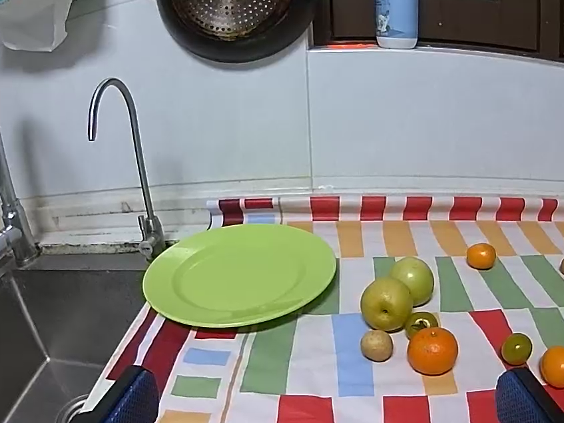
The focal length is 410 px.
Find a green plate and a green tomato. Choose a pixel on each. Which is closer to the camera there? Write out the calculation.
Green plate: pixel (240, 273), depth ~ 46.6 cm
Green tomato: pixel (518, 346), depth ~ 31.5 cm
Depths: 31.5 < 46.6
Closer: green tomato
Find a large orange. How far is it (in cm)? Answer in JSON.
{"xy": [433, 348], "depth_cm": 31.2}
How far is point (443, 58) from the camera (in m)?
0.503
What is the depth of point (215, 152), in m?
0.577
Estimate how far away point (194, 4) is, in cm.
43.4
